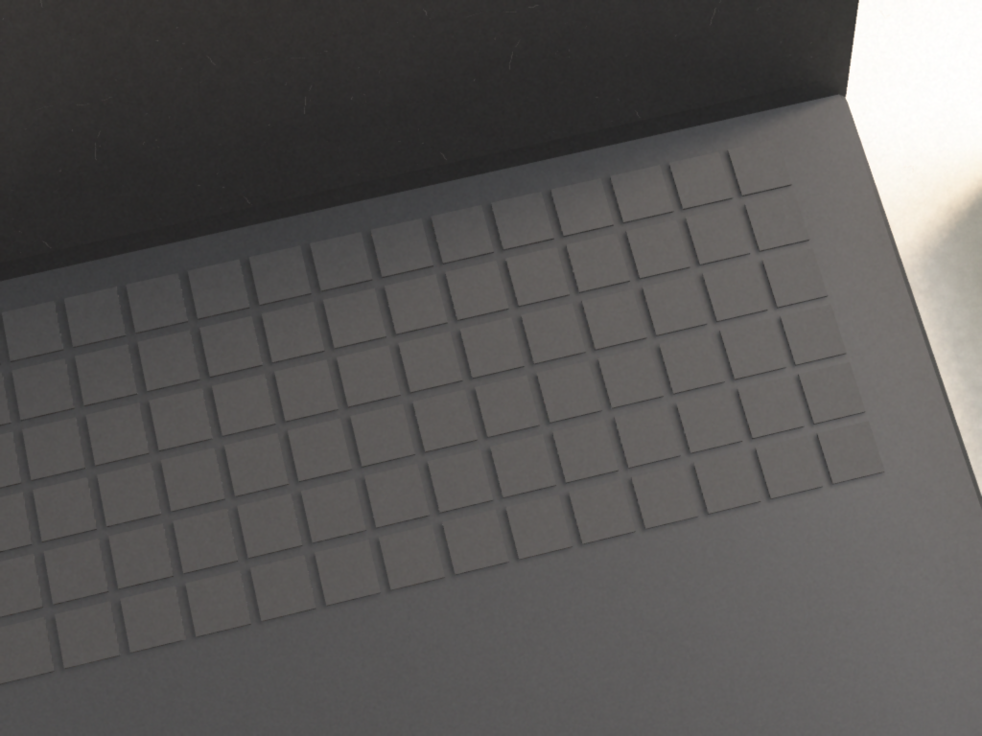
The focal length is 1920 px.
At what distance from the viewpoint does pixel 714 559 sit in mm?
558

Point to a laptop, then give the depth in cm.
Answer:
[465, 379], 57.6 cm

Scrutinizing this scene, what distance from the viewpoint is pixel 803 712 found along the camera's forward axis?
54.4cm

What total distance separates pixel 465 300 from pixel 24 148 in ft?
0.448

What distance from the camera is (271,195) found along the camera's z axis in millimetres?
582

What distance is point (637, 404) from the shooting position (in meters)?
0.573

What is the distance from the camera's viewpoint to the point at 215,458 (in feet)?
1.857

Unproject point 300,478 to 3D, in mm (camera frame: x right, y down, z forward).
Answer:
(-56, 32, 564)

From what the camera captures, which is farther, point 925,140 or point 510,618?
point 925,140

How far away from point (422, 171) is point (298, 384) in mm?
76

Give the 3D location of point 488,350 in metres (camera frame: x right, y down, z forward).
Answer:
(-0.001, -0.005, 0.577)

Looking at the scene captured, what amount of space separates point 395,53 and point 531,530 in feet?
0.468

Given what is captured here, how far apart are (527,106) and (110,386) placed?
0.150 meters

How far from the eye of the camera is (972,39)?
2.057ft

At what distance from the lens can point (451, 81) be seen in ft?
1.837

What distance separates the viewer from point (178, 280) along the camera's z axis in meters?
0.584

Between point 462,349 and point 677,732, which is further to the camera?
point 462,349
